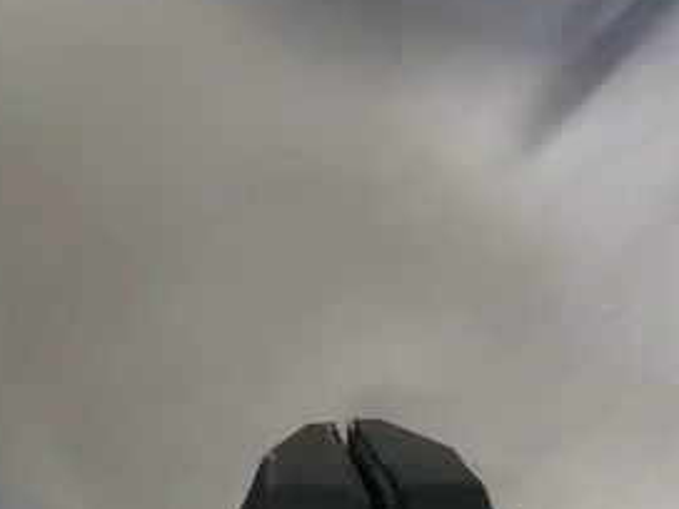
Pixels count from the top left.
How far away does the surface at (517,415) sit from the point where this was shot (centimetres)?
12.5 centimetres
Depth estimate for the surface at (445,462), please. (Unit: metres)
0.080 metres
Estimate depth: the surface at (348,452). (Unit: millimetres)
86 millimetres
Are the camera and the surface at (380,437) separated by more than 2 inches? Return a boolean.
true
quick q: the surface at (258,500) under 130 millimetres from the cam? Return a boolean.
true
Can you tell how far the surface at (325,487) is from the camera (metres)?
0.075 metres
